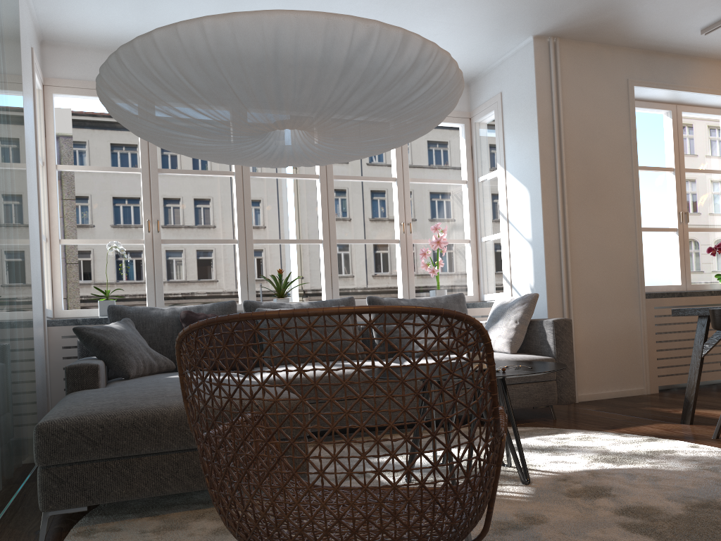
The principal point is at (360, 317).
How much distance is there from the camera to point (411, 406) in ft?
12.0

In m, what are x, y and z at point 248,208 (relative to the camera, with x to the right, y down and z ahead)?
(-0.87, -0.85, 4.88)

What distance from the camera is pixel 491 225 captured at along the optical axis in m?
31.1

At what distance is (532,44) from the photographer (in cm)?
472

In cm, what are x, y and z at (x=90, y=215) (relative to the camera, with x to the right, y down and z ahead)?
(-2495, -943, 5752)

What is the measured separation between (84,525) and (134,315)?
6.42 ft

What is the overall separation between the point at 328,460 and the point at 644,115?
21939mm

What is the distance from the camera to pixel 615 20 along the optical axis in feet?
14.8

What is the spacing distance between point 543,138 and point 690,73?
1.65 meters

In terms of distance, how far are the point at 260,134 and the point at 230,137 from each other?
119mm

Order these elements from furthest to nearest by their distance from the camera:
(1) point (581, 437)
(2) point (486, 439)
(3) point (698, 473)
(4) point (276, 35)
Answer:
1. (1) point (581, 437)
2. (3) point (698, 473)
3. (4) point (276, 35)
4. (2) point (486, 439)

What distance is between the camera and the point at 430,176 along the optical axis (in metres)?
54.4

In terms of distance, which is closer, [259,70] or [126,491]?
[259,70]

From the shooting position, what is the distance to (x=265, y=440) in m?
1.23

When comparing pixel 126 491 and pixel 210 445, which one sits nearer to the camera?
pixel 210 445

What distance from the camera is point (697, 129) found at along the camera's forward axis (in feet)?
152

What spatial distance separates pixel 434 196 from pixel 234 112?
176ft

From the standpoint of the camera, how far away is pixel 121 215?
5776cm

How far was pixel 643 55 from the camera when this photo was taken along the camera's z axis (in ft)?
16.7

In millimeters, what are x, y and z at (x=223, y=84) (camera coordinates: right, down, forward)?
(-453, -770, 2058)

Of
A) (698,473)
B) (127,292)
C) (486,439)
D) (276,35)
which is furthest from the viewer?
(127,292)

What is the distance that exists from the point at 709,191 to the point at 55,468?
52369 mm

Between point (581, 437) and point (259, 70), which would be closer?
point (259, 70)
